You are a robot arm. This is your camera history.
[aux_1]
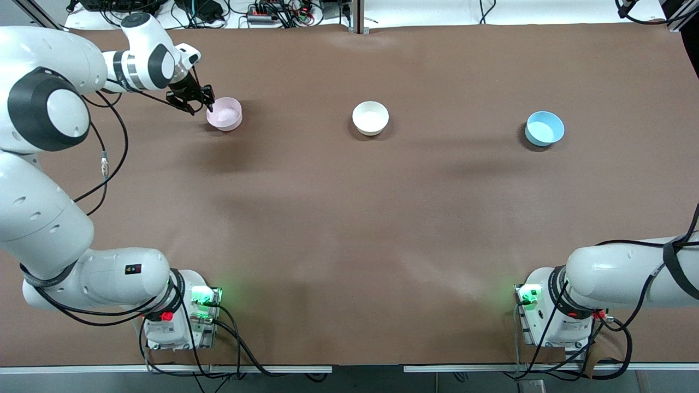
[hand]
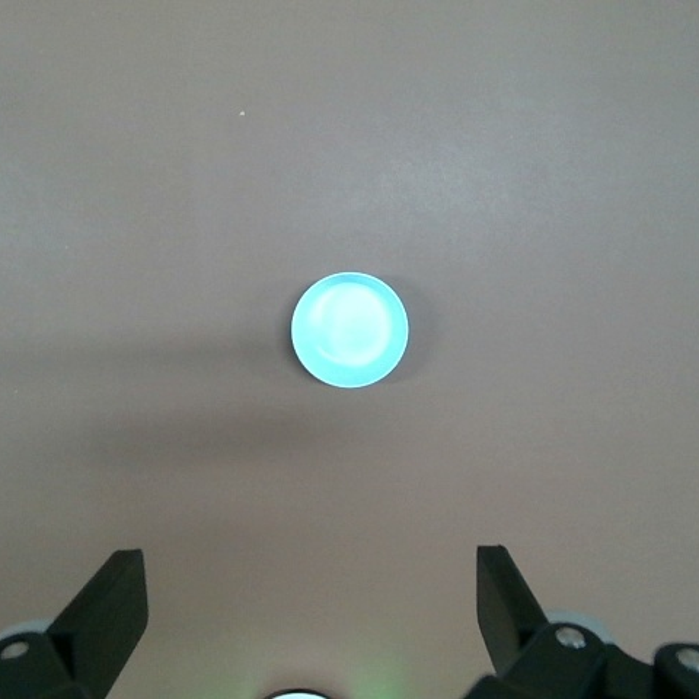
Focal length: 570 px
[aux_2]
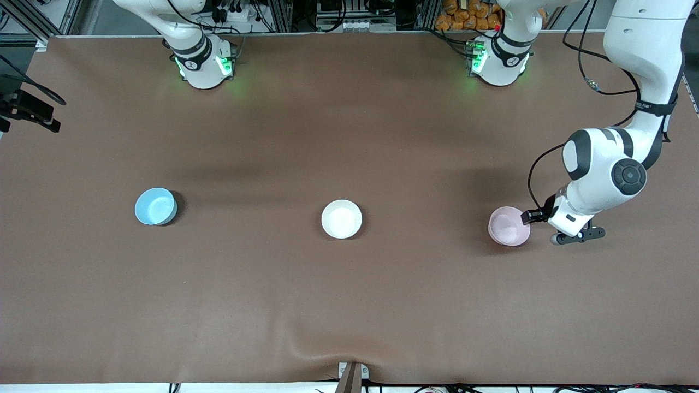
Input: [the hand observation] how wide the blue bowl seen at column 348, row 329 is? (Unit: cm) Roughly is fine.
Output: About 12 cm.
